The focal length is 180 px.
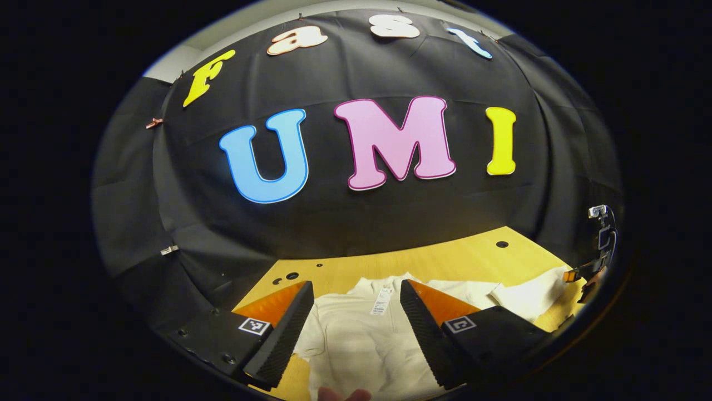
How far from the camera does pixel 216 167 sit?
500mm

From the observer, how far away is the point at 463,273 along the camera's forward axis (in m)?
0.438

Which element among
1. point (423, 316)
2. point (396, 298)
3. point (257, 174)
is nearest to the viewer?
point (423, 316)

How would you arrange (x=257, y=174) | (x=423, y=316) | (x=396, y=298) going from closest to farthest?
1. (x=423, y=316)
2. (x=396, y=298)
3. (x=257, y=174)

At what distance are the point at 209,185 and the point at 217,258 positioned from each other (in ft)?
1.265

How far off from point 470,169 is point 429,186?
175 millimetres

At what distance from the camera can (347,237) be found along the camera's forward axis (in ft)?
2.104

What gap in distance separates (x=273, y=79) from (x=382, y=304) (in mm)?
846

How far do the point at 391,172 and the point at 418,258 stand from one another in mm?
353

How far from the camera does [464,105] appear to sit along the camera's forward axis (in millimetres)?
424

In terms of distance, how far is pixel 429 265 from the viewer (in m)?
0.529

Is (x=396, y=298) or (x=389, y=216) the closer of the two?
(x=396, y=298)

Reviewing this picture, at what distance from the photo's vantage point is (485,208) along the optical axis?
56.9 centimetres

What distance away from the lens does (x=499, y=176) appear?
51.1 centimetres

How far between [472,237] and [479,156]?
14.53 inches

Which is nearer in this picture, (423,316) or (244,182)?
(423,316)

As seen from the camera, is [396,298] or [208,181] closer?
[396,298]

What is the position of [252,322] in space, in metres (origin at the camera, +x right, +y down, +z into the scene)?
(-0.053, 0.070, 0.062)

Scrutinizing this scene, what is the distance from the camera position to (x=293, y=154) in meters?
0.500

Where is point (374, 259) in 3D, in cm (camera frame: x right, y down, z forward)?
(7.4, 23.3, 64.1)

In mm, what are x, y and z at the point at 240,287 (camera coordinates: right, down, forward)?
(-562, 462, 652)

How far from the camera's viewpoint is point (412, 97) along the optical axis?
1.417ft

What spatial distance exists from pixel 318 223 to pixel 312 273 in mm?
221
